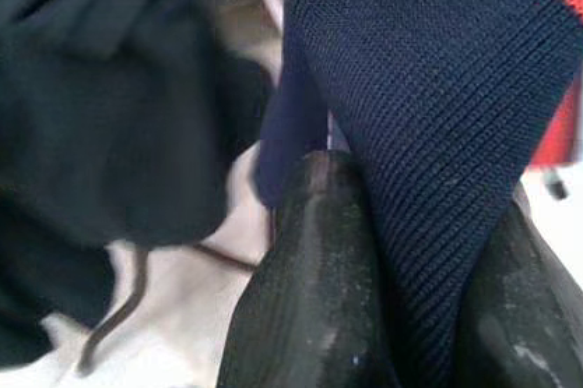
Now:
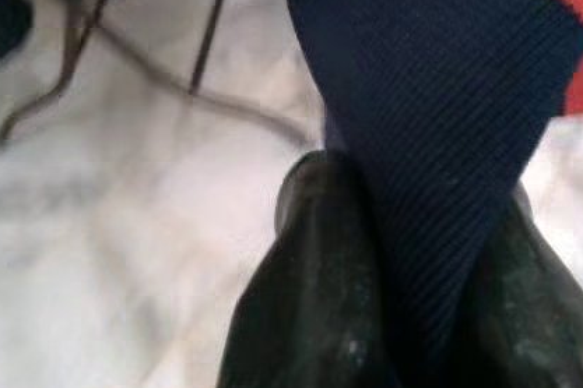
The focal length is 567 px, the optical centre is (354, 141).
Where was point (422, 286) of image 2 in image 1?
on the gripper
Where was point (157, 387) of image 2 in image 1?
out of view
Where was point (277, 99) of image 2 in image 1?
hidden
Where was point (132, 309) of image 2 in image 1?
out of view
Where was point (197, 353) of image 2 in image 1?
out of view
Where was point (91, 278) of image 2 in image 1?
out of view
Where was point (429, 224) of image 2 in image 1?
on the gripper
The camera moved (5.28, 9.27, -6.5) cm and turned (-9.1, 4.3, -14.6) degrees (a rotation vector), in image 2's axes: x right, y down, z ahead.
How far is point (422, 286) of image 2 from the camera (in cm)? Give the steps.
In image 1: it moves with the camera, so can't triangulate
Depth by eye ~ 6.0 cm
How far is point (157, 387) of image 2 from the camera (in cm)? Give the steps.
In image 1: out of view, so can't triangulate
Depth by eye ~ 76.5 cm
